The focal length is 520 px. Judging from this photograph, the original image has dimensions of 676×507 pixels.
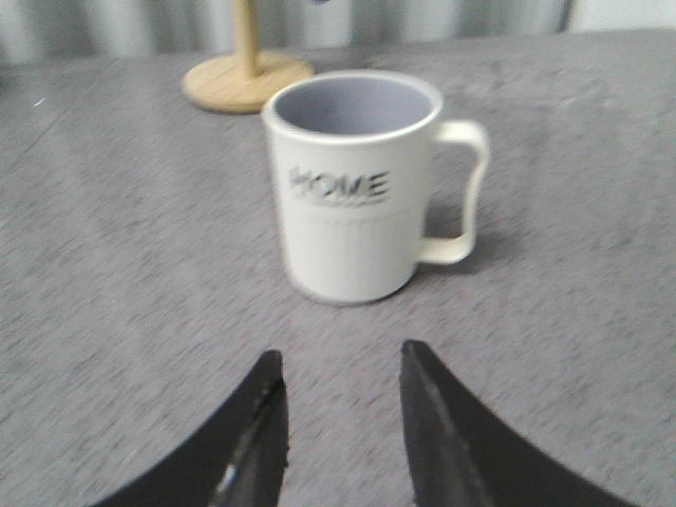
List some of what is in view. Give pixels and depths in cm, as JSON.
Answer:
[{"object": "cup", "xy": [354, 185], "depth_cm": 23.1}]

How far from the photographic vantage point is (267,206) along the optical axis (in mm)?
359

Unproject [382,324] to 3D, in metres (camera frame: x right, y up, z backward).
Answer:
(0.025, -0.043, -0.268)

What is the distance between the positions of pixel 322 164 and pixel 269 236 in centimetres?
11.5

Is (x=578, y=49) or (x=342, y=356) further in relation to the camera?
(x=578, y=49)

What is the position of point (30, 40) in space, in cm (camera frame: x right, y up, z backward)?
(-37.4, 24.6, -64.4)

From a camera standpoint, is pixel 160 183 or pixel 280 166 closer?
pixel 280 166

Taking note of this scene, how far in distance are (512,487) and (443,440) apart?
0.60 inches

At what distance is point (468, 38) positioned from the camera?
2.108ft

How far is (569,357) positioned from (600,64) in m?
0.426

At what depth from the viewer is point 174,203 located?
1.201 ft

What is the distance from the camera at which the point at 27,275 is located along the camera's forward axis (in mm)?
309

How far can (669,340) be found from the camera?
0.254 metres

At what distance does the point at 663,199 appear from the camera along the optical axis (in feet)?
1.150

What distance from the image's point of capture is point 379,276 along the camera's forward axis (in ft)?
0.889

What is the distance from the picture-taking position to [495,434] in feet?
0.251

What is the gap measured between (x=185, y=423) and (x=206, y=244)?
0.128 meters

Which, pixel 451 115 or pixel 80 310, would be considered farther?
pixel 451 115
